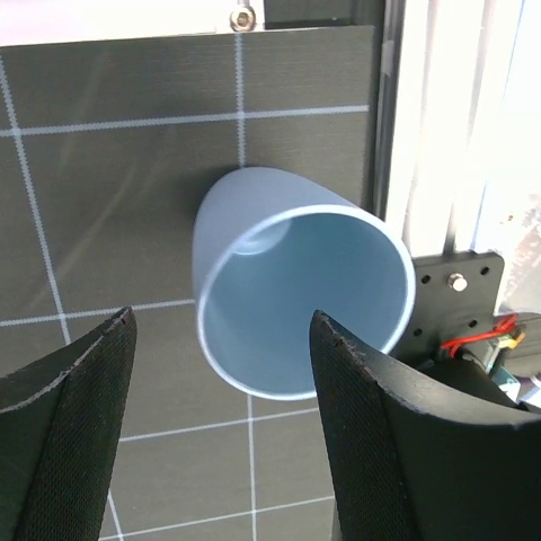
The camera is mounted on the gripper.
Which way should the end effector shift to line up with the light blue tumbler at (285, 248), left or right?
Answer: My answer: right.
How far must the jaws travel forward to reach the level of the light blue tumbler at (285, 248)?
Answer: 8.6 centimeters or so.
